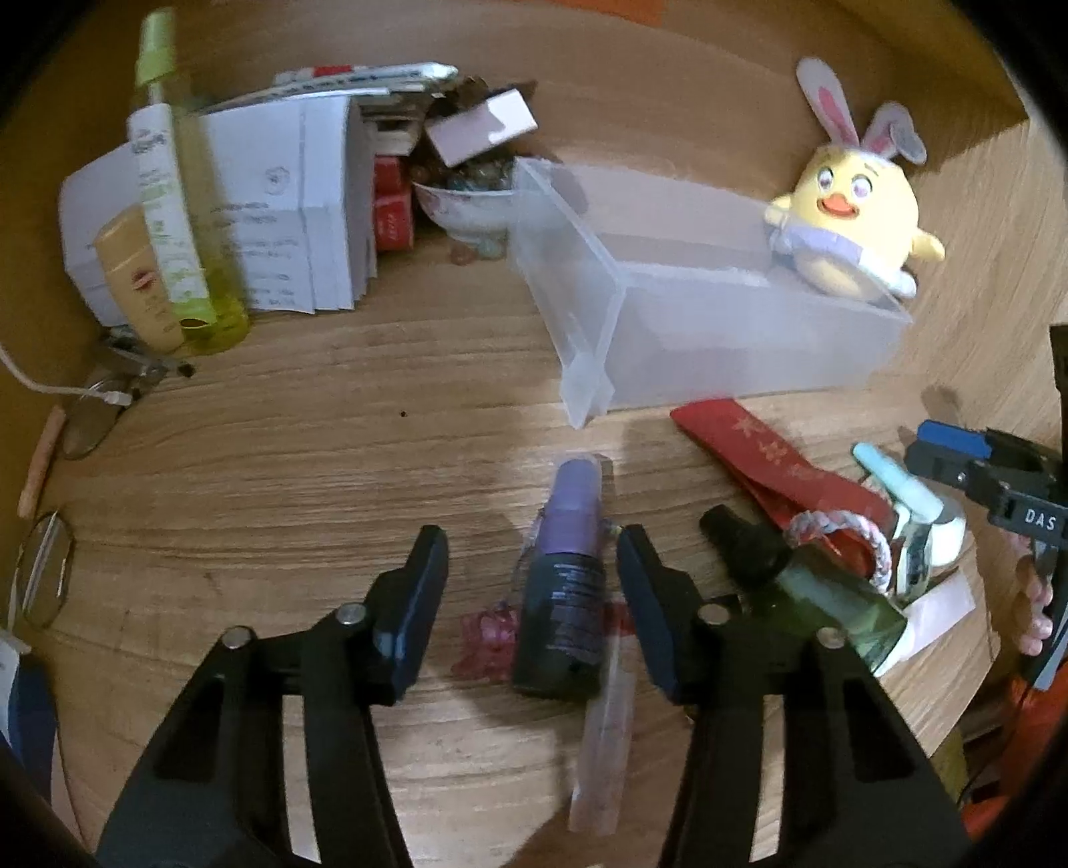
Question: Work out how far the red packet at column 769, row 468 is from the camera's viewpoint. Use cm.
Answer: The camera is separated from the red packet at column 769, row 468 by 16.6 cm.

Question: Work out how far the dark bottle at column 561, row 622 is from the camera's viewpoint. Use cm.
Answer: The camera is separated from the dark bottle at column 561, row 622 by 10.6 cm.

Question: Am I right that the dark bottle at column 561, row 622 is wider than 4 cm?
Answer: No.

